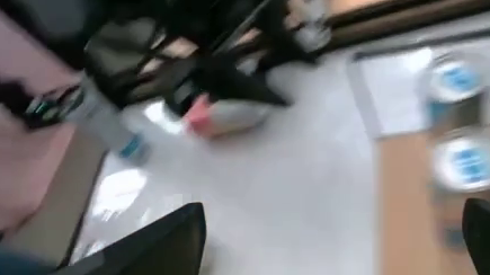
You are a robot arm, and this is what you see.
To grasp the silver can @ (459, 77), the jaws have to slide right.
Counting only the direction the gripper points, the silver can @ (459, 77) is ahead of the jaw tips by 203 millimeters.
